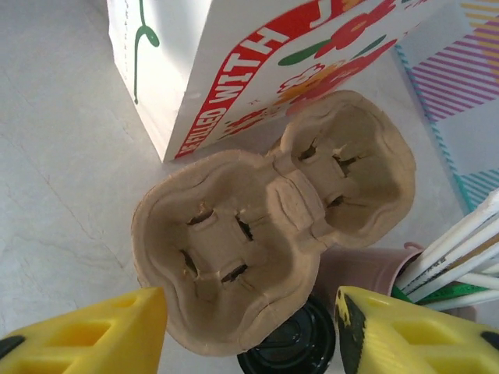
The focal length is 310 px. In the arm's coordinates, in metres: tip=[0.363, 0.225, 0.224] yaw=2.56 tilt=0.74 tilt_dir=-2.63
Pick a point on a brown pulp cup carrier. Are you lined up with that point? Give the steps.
Brown pulp cup carrier: at (231, 234)
Going straight down, the gripper lands at: (184, 274)
Offset right in the picture ≈ 0.037 m
Offset up in the picture ≈ 0.026 m
Picture right, in the arm's axes = (cos(yaw), sin(yaw)) = (cos(2.56), sin(2.56)) = (-0.836, 0.549)
Picture up, in the arm's axes = (-sin(yaw), cos(yaw)) = (-0.549, -0.836)
Move = offset right × picture right + offset up × picture up = 0.037 × (-0.836, 0.549) + 0.026 × (-0.549, -0.836) = (-0.045, -0.001) m
Target = tip + move = (0.363, 0.225) + (-0.045, -0.001) = (0.318, 0.224) m
Length of the move = √((-0.045)² + (-0.001)²) = 0.045 m
Lined up (within 0.02 m)? 0.045 ≥ 0.02, so no
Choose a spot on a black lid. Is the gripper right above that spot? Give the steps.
Black lid: at (300, 346)
Going straight down, the gripper lands at: (184, 274)
Offset right in the picture ≈ 0.123 m
Offset up in the picture ≈ -0.076 m
Picture right, in the arm's axes = (cos(yaw), sin(yaw)) = (cos(2.56), sin(2.56)) = (-0.836, 0.549)
Picture up, in the arm's axes = (-sin(yaw), cos(yaw)) = (-0.549, -0.836)
Move = offset right × picture right + offset up × picture up = 0.123 × (-0.836, 0.549) + (-0.076) × (-0.549, -0.836) = (-0.061, 0.131) m
Target = tip + move = (0.363, 0.225) + (-0.061, 0.131) = (0.302, 0.356) m
Length of the move = √((-0.061)² + 0.131²) = 0.145 m
Lined up (within 0.02 m)? 0.145 ≥ 0.02, so no
